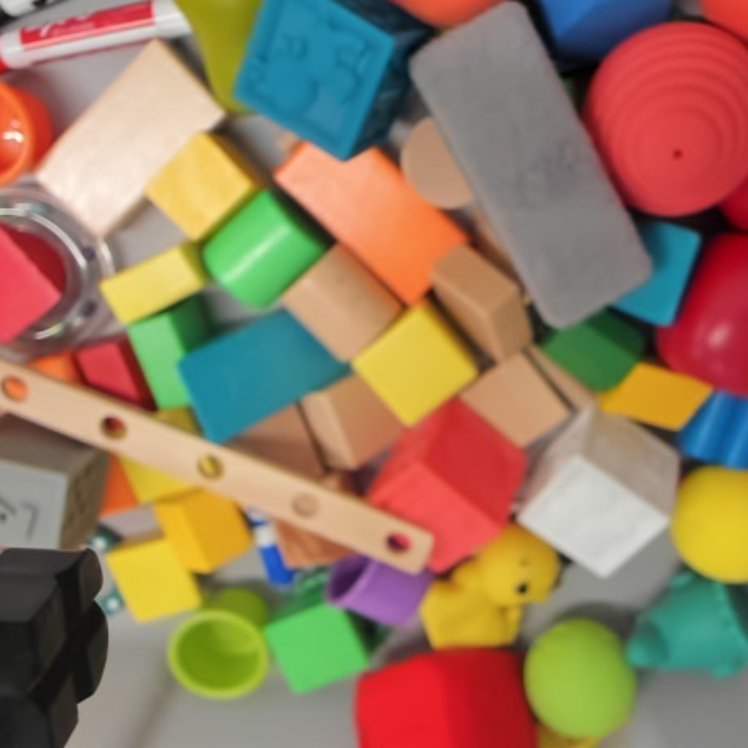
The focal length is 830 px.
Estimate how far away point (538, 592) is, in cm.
45.3
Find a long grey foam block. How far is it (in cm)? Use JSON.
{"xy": [488, 82], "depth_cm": 33.8}
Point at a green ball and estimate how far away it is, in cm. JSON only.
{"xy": [579, 681], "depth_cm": 44.9}
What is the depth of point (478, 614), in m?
0.46
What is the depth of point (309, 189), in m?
0.40
